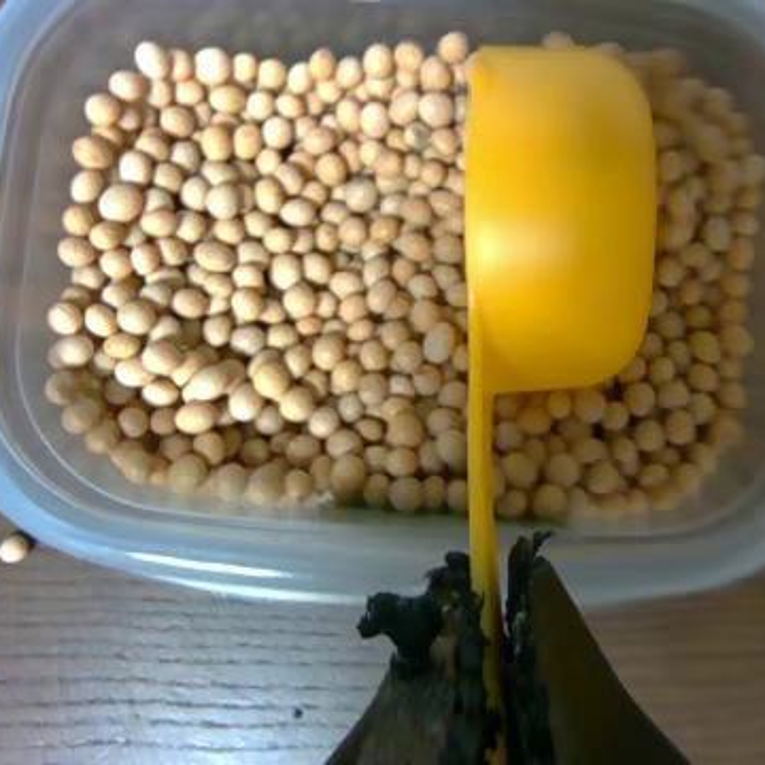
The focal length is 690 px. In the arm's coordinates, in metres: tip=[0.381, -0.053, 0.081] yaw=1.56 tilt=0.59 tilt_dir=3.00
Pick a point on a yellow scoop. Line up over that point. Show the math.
Yellow scoop: at (559, 183)
Going straight down, the gripper lands at: (448, 564)
Error right in the image: about 0.013 m
Error up in the image: about 0.068 m
Image right, in the arm's axes = (cos(yaw), sin(yaw)) = (cos(1.56), sin(1.56)) = (0.011, 1.000)
Image up, in the arm's axes = (-sin(yaw), cos(yaw)) = (-1.000, 0.011)
Move = error right * image right + error up * image up = 0.013 * (0.011, 1.000) + 0.068 * (-1.000, 0.011) = (-0.068, 0.014) m
New position = tip + move = (0.381, -0.053) + (-0.068, 0.014) = (0.313, -0.039) m
Length of the move = sqrt((-0.068)^2 + 0.014^2) = 0.069 m
Already lined up (within 0.02 m)? 0.069 >= 0.02, so no
